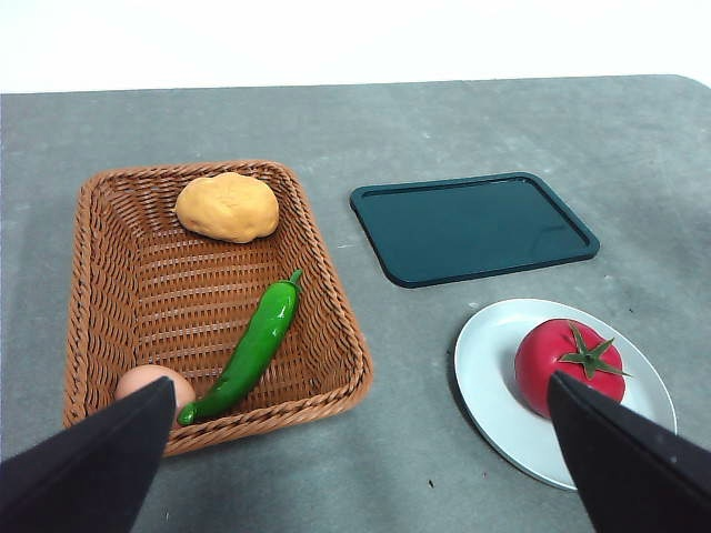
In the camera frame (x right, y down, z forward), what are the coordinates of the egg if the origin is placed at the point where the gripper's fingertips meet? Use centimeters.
(-15.4, 4.5, 22.4)

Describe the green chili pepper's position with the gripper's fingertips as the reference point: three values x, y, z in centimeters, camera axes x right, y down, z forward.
(-8.5, 3.1, 26.4)

